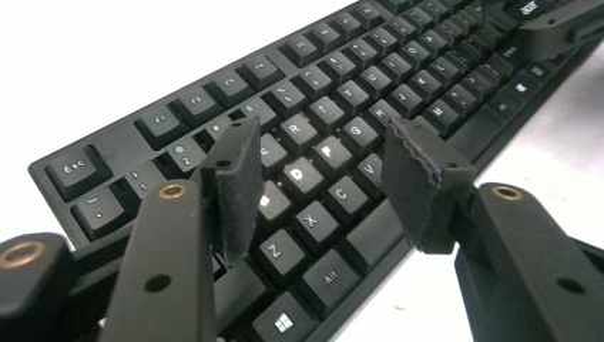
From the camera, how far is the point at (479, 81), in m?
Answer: About 0.179 m.
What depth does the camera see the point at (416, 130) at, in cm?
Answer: Looks like 9.9 cm.
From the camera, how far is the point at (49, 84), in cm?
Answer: It's roughly 16.0 cm from the lens.
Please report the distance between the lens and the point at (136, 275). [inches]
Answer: 2.2 in or so.
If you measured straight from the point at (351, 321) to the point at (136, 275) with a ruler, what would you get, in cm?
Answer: 9.9 cm
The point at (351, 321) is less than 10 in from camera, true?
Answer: yep
